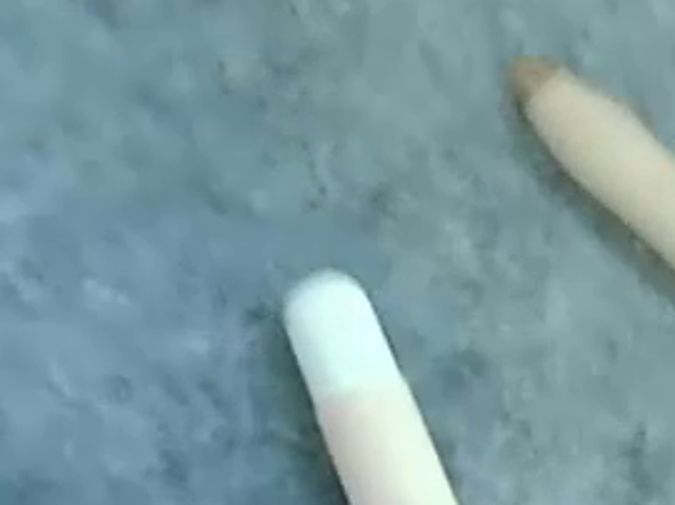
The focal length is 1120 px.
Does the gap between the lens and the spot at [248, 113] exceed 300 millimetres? No
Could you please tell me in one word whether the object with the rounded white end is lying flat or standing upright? Flat
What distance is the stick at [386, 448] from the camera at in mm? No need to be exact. Estimated at 127 millimetres.
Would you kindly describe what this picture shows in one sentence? Two pale, stick-like objects, one with a white end and one with a brown tip, lie on a mottled blue-grey surface.
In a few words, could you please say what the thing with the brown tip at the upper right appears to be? A pale, pencil-like stick
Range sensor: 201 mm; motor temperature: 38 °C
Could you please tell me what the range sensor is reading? 201 mm
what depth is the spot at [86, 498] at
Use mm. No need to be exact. Around 128 millimetres.
